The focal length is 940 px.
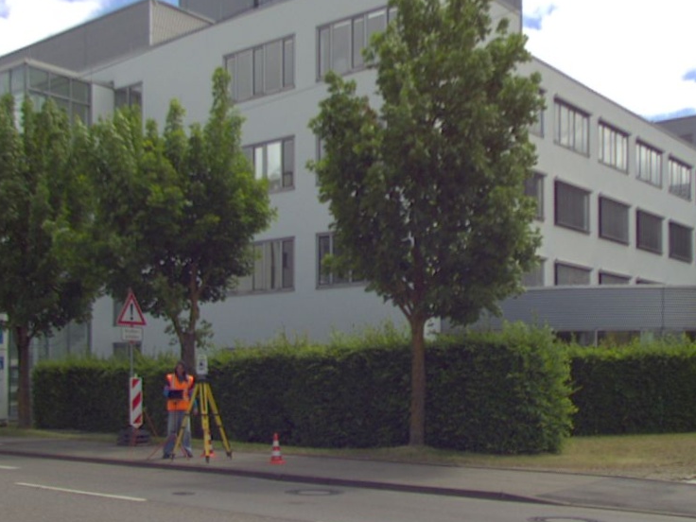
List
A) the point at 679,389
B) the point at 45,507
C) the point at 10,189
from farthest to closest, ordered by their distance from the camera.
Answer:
the point at 10,189 > the point at 679,389 > the point at 45,507

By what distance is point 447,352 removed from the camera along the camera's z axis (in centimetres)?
1820

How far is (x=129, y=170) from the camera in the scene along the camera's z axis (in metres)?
21.7

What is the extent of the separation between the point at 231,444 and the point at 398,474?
5.95 meters

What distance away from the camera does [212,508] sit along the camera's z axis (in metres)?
10.9

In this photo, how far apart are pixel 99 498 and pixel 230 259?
38.8ft

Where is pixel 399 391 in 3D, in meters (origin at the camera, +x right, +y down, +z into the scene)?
(1.04, 2.56, 18.75)

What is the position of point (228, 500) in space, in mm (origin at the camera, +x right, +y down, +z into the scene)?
(-1533, 2984, 11837)

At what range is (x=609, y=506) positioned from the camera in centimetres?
1126

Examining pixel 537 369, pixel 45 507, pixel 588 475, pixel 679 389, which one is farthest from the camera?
pixel 679 389

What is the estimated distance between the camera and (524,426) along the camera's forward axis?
16.9 metres

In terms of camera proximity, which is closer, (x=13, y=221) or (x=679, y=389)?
(x=679, y=389)

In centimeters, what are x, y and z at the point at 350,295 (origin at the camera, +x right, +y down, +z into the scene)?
(8, 119, 3295)

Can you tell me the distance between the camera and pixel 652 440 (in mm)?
21210

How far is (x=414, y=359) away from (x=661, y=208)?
40061mm

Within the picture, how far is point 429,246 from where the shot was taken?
53.7ft

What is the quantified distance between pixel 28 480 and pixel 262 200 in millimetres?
10545

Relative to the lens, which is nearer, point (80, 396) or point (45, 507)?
point (45, 507)

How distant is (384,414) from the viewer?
1901cm

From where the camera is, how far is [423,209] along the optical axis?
16180 millimetres

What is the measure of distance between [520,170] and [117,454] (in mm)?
9557

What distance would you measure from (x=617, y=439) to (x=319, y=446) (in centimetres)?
720

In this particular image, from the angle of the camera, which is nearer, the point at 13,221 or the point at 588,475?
the point at 588,475
